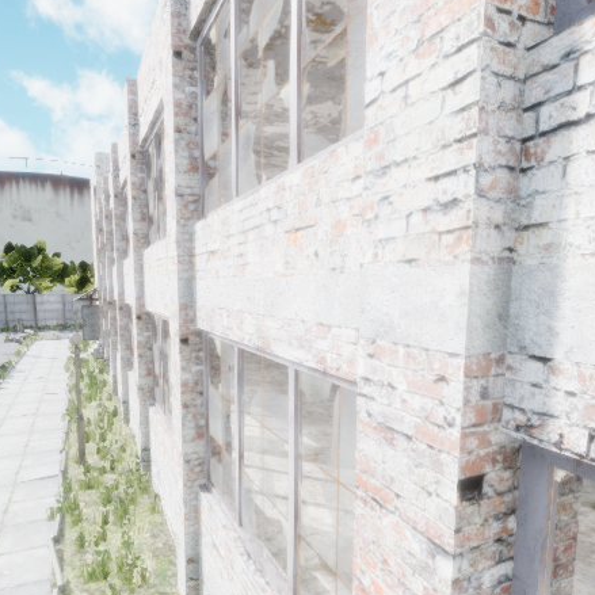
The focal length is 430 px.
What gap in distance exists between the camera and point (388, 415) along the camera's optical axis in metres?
1.86

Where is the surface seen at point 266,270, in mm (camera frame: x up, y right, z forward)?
(200, -262, 3483)

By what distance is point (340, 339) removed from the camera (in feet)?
8.35

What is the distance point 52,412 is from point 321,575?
44.7 feet

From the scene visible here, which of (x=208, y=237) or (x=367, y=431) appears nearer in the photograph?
(x=367, y=431)

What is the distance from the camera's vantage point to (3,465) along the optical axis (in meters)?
10.2

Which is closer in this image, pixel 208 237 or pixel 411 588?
pixel 411 588

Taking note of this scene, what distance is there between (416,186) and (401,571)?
156cm

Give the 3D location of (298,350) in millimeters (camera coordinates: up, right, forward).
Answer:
(-379, -1, 3003)

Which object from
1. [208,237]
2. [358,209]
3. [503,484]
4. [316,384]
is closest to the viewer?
[503,484]

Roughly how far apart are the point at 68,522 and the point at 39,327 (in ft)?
136

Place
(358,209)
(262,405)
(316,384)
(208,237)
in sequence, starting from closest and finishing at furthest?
(358,209) → (208,237) → (262,405) → (316,384)

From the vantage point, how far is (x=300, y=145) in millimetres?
3290

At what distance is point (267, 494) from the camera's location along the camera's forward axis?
22.6 ft

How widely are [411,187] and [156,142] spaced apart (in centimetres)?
773

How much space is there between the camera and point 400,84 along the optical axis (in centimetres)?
183

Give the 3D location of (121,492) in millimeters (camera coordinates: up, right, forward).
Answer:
(-4414, -3979, 9035)

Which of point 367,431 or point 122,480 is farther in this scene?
point 122,480

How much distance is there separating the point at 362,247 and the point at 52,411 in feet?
54.5

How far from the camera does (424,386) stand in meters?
1.68

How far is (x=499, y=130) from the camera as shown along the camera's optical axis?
1.55 meters

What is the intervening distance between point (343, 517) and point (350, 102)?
7.08m

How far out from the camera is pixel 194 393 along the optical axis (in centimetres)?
561
